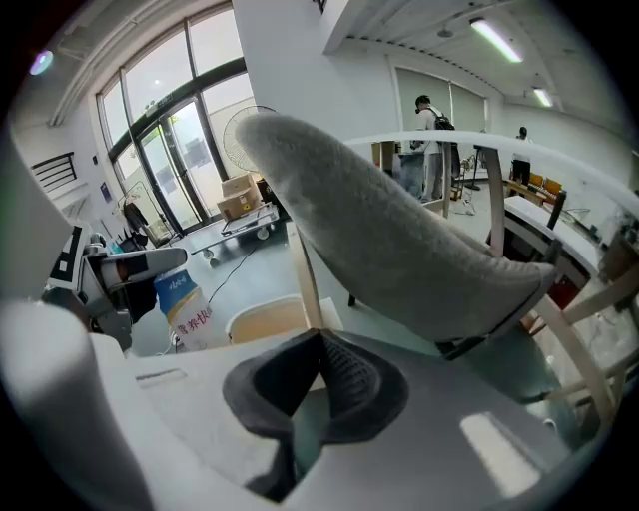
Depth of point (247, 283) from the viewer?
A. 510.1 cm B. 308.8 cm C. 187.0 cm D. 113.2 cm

D

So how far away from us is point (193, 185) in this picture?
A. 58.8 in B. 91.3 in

B

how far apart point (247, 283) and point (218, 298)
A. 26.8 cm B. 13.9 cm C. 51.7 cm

A

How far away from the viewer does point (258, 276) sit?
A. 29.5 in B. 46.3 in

B

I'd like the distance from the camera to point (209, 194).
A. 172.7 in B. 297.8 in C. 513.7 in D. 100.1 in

D

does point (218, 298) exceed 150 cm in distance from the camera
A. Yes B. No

B

